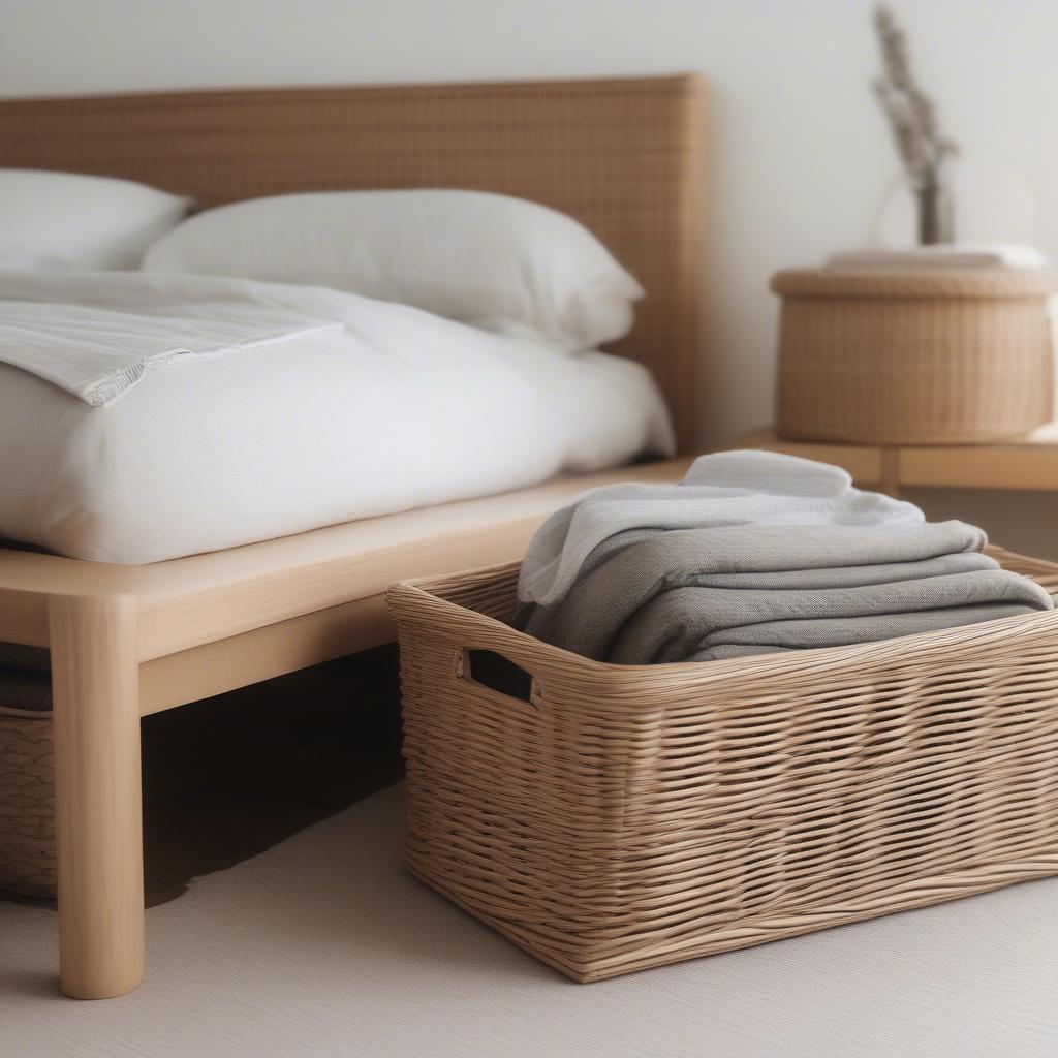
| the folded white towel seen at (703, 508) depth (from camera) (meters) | 1.70 |
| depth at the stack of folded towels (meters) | 1.62 |
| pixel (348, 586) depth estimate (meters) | 1.72 |
